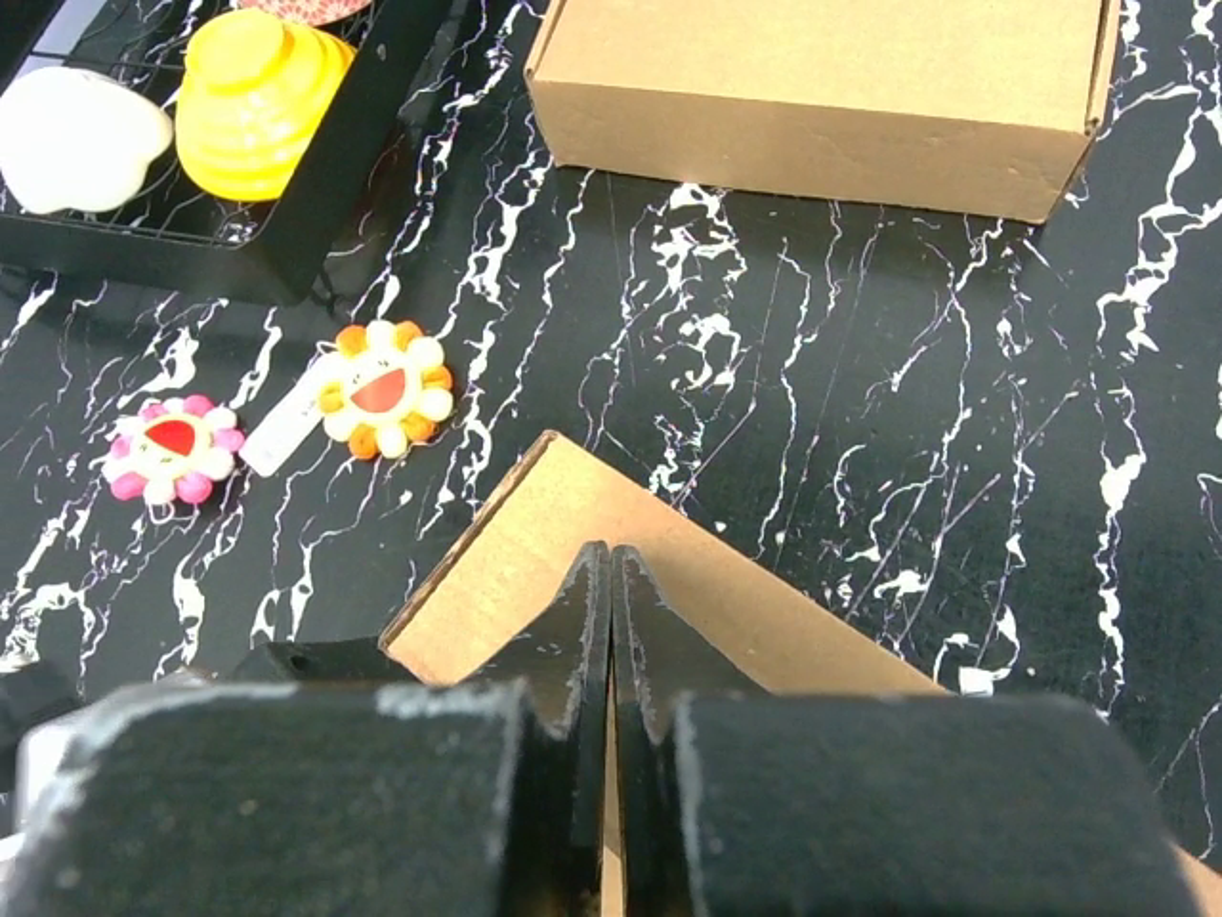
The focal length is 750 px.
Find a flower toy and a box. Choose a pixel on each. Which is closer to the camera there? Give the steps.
Flower toy: pixel (167, 457), depth ≈ 37.8 cm
Box: pixel (961, 106), depth ≈ 32.0 cm
Compare the depths: 32.0 < 37.8
Closer: box
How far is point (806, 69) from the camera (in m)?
0.342
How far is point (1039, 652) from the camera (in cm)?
29.6
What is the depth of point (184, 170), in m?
0.460
